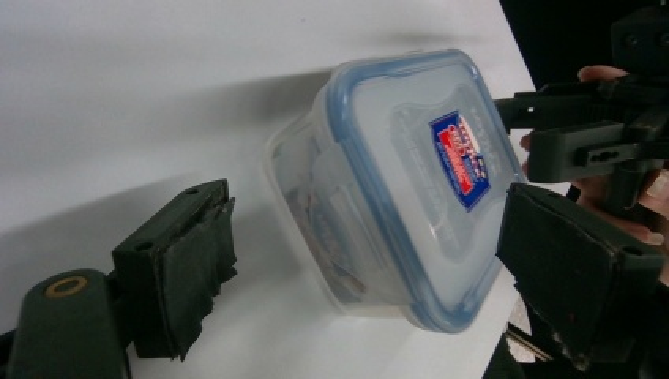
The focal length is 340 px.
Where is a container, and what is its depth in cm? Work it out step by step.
Pixel: (393, 166)
Opposite edges: (344, 64), (472, 319)
Size in pixels = sqrt((472 - 344)^2 + (319 - 64)^2) = 285 px
True size: about 9.3 cm
Depth = focal length * true size / size in pixels = 340 * 9.3 / 285 = 11.1 cm
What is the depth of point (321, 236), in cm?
12.7
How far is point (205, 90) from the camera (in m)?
0.127
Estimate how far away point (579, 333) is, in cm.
6.9
